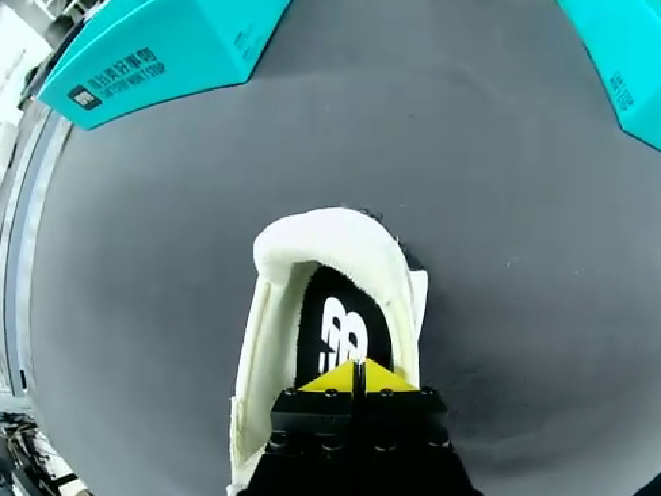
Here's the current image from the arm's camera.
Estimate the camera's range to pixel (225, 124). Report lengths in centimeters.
24.6

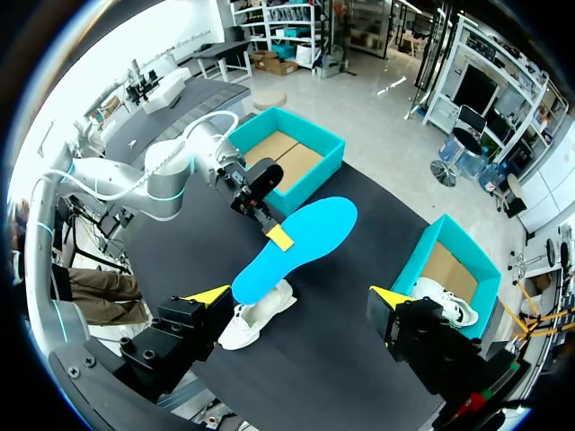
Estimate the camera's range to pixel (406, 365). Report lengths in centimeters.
41.0

